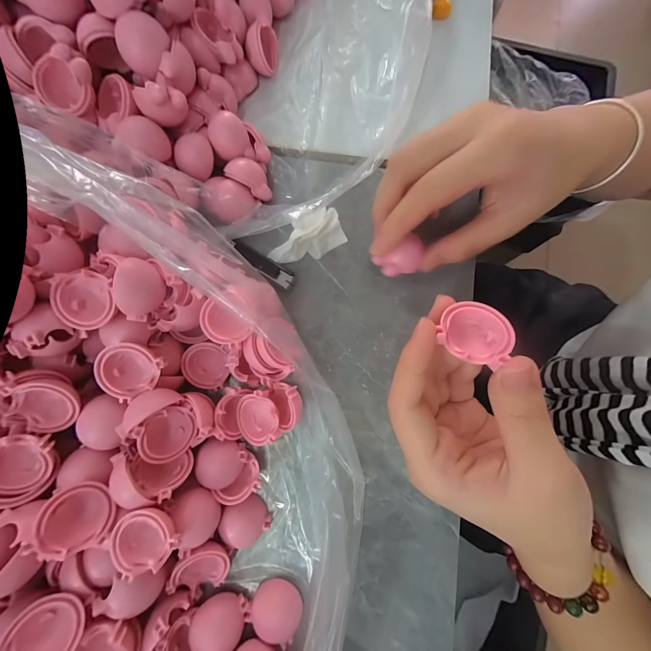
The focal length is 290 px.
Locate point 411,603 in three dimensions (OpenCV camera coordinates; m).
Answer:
(0.051, 0.166, 0.170)

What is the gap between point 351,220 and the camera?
8.22 inches

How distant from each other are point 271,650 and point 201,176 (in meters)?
0.285

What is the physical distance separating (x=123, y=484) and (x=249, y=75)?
11.06 inches

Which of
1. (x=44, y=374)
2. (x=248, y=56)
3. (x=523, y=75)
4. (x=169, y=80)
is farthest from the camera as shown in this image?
(x=523, y=75)

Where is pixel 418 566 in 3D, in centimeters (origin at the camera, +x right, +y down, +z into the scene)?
(5.7, 14.8, 17.5)

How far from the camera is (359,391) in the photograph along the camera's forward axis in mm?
191

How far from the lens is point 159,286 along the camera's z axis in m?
0.149

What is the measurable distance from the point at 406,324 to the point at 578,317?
0.254 meters

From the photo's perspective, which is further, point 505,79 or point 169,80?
point 505,79

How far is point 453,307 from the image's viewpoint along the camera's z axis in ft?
0.426

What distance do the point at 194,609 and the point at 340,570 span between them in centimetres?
8.9

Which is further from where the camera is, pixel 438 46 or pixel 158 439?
pixel 438 46

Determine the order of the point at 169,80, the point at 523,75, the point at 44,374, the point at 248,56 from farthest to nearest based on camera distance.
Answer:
1. the point at 523,75
2. the point at 248,56
3. the point at 169,80
4. the point at 44,374

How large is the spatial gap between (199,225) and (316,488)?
17.3 cm

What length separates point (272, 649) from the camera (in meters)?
0.156

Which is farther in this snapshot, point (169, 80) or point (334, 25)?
point (334, 25)

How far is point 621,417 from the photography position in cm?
17.8

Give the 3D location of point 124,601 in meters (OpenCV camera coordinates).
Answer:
(-0.100, 0.137, 0.142)

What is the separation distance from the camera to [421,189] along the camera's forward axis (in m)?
0.150

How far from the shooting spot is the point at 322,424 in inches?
7.21

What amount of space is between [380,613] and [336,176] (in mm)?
288

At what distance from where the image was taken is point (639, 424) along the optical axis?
0.168m
